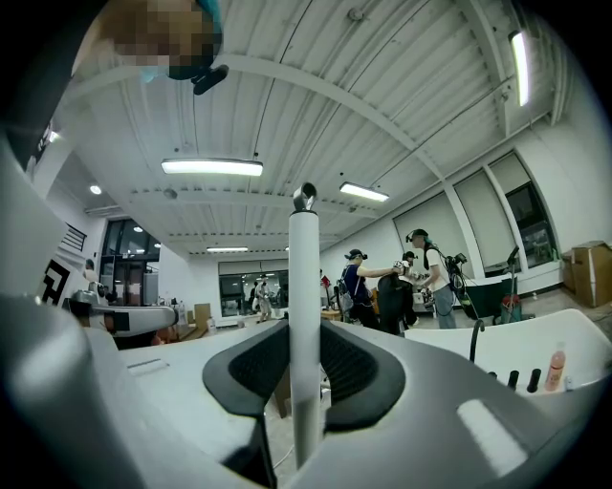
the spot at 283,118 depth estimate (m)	1.227
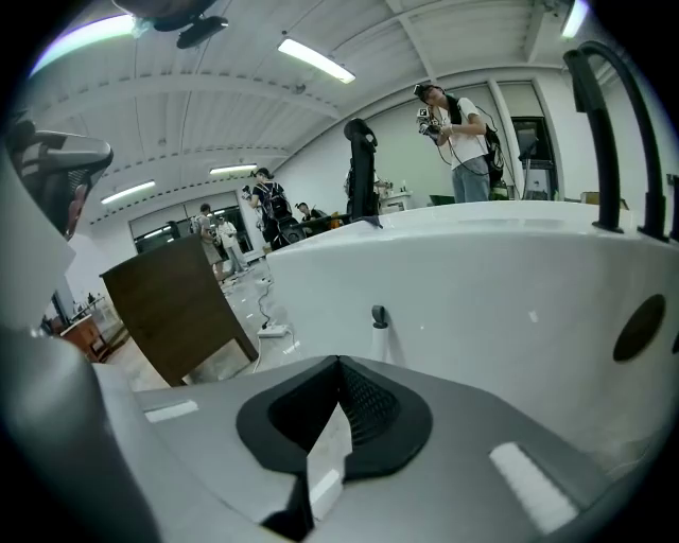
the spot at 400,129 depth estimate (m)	2.203
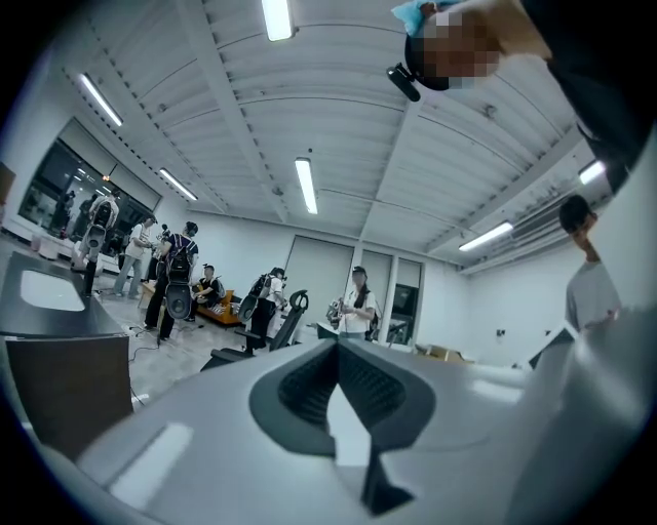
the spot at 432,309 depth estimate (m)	3.212
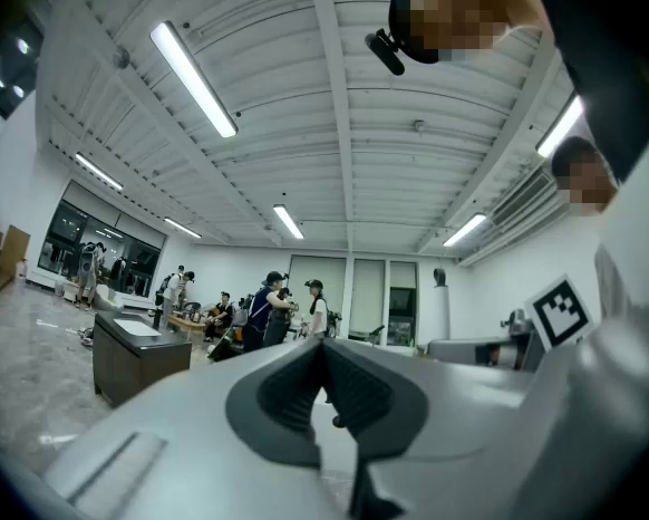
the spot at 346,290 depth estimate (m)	3.957
